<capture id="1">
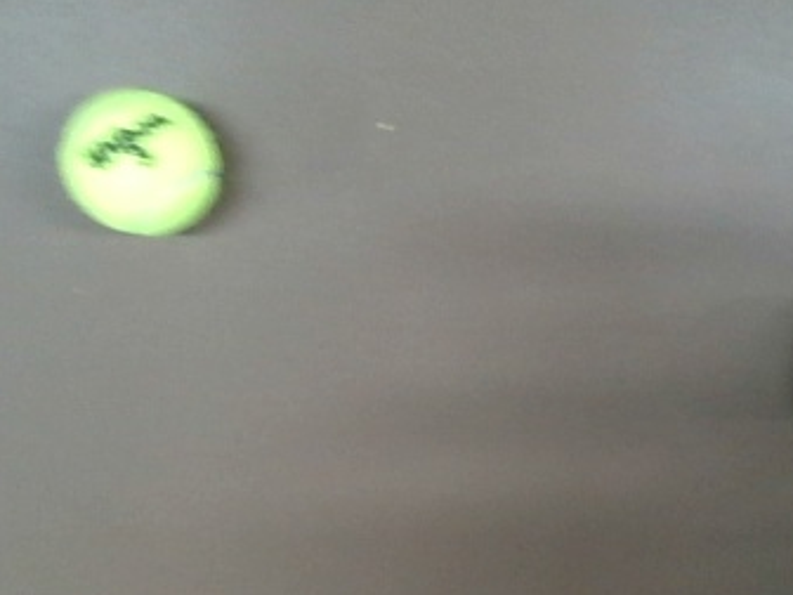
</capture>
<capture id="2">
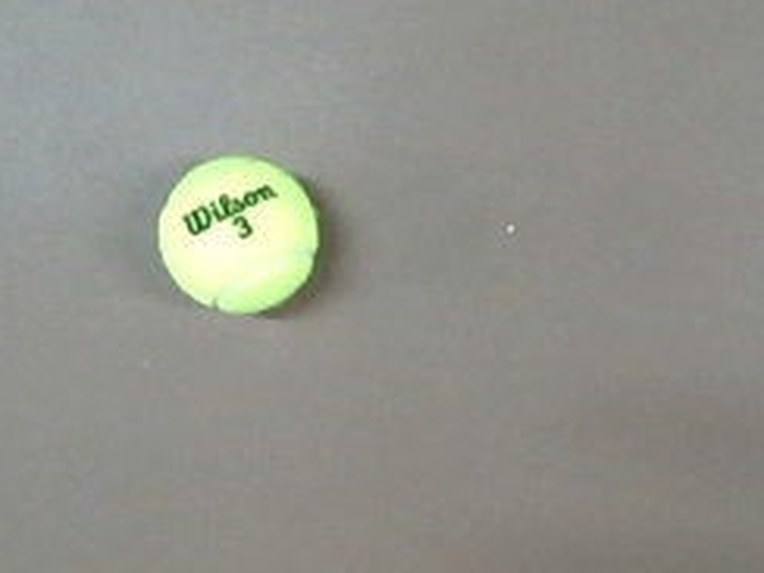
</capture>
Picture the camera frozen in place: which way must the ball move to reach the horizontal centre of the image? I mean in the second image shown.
Right
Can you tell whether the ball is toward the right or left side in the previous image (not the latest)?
Left
